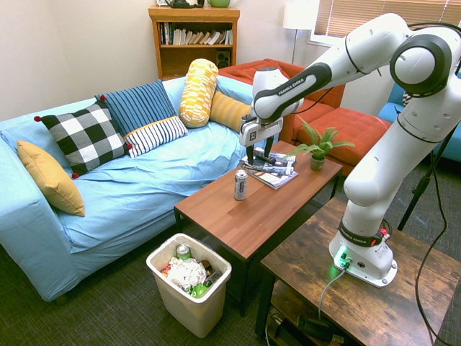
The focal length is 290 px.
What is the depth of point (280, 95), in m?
0.794
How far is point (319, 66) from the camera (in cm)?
71.1
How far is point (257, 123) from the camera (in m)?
0.995
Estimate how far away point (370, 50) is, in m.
0.648
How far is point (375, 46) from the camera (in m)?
0.639
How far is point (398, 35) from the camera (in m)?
0.615
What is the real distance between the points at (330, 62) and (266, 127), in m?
0.369
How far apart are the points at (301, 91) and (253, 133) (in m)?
0.278
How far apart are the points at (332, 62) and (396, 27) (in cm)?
14.5
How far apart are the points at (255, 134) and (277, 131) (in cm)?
12.6
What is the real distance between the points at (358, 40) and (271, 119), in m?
0.294
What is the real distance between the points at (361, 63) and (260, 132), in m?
0.417
